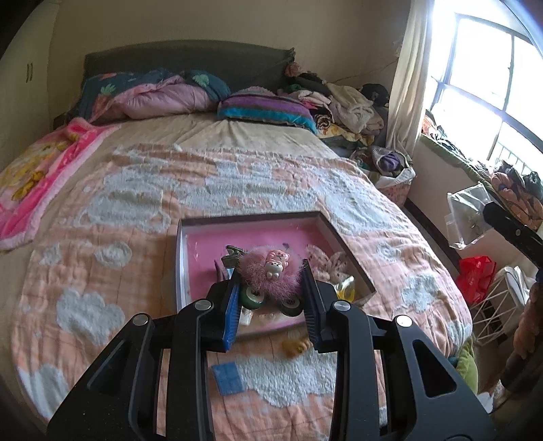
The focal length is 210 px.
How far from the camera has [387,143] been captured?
1.62m

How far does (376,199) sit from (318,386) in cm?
60.2

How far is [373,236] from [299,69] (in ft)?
6.15

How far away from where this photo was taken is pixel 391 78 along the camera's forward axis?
148.6 centimetres

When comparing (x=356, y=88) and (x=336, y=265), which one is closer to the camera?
(x=336, y=265)

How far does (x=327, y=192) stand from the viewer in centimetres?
62.6

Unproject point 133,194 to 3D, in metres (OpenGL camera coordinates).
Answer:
(-0.339, 0.053, -0.433)

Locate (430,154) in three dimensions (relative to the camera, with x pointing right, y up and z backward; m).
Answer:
(1.380, 0.531, -1.366)

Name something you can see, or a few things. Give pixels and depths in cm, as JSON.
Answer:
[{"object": "bed", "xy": [135, 210], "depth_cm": 39.8}, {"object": "fluffy pink hair clip", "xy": [269, 271], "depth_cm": 9.8}]

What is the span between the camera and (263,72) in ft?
5.42

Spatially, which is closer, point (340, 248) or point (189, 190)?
point (340, 248)

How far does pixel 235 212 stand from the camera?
18.33 inches

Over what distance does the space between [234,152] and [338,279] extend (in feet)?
1.85

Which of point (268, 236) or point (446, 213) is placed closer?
point (268, 236)

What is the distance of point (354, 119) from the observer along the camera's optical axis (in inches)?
60.54

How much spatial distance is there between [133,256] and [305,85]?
1.82 metres

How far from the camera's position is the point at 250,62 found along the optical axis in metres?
1.58

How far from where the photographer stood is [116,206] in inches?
15.45
